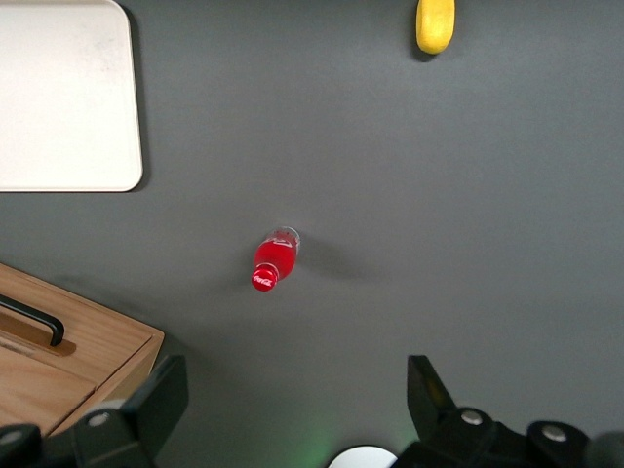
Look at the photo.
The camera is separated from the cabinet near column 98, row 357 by 522 mm.
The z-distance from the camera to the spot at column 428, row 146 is 565 mm.
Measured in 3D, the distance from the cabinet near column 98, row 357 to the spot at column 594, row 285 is 768 mm.
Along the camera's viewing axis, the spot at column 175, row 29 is 538 mm out.
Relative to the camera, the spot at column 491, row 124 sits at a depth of 558 mm.
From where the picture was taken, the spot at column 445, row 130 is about 560 mm away.
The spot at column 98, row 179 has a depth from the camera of 579 mm.
